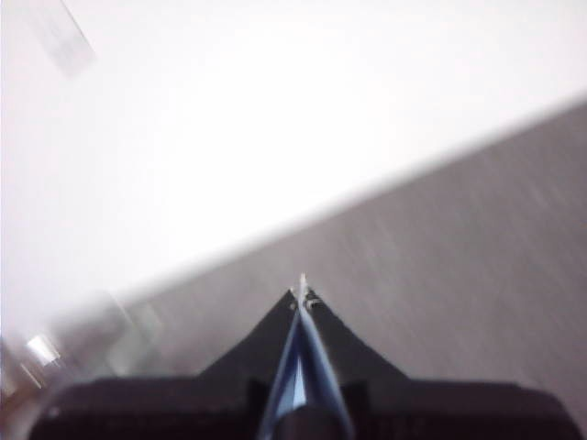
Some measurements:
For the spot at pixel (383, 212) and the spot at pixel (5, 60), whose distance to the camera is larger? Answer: spot at pixel (5, 60)
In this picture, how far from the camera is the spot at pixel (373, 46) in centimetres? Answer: 70.9
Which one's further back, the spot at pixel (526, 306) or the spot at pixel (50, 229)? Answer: spot at pixel (50, 229)
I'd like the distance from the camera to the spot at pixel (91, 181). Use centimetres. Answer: 91.7
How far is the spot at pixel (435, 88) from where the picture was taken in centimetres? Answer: 71.6
